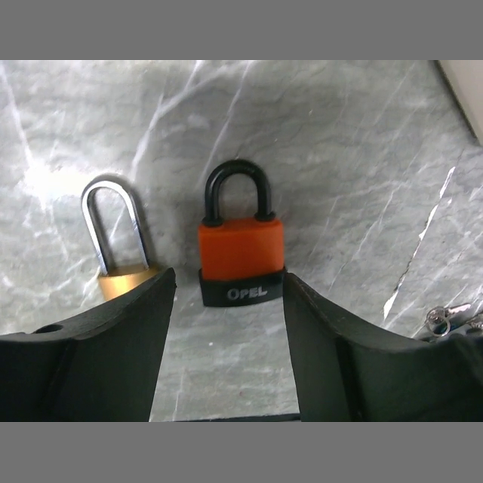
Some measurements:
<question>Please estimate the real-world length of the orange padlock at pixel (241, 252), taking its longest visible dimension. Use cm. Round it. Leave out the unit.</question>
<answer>7</answer>
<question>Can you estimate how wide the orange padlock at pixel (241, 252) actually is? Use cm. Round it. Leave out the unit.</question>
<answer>4</answer>
